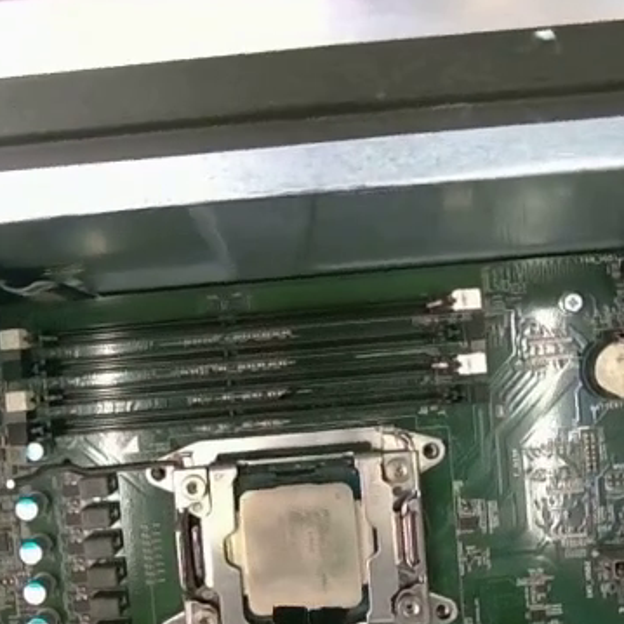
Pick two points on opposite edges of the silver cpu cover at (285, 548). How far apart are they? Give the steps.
Physical size ≈ 8.2 cm
Edges: (180, 556), (423, 538)
Size in the image = √((423 − 180)² + (556 − 538)²) = 244 px
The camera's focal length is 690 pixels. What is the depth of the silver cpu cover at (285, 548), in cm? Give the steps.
Depth = focal length × physical size / size in the image = 690 × 8.2 / 244 = 23.2 cm
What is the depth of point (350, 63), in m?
0.088
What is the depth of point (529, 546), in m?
0.237
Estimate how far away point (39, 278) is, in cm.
21.7
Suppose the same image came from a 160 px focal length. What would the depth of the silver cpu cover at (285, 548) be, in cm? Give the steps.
Depth = focal length × physical size / size in the image = 160 × 8.2 / 244 = 5.4 cm
